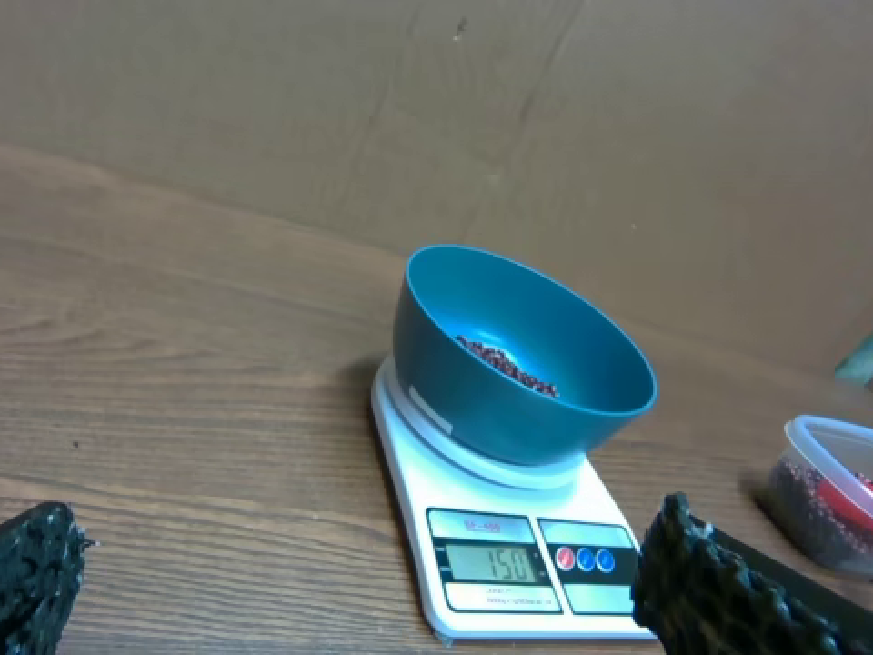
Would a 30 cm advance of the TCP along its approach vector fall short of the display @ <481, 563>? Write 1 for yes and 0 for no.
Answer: 0
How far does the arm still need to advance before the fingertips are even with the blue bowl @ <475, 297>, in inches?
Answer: Approx. 13.1 in.
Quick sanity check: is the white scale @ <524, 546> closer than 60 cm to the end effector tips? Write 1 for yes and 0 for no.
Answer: 1
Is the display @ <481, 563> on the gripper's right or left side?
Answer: Easy: right.
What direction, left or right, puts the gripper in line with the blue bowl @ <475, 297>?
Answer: It's right for the blue bowl @ <475, 297>.
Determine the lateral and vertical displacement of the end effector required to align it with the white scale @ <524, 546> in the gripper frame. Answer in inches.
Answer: Move the gripper 3.3 in to the right and 6.9 in down.
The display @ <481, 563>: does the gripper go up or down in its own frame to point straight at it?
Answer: In the gripper's own frame, the vertical direction toward the display @ <481, 563> is down.
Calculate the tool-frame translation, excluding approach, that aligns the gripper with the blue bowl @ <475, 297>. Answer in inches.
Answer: To line the gripper up with the blue bowl @ <475, 297> in its own frame, it should move 3.0 in to the right and 3.9 in down.
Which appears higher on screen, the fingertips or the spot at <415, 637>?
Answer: The fingertips are higher in the photo.
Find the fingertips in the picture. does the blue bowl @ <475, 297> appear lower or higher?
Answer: The blue bowl @ <475, 297> is higher in the picture.
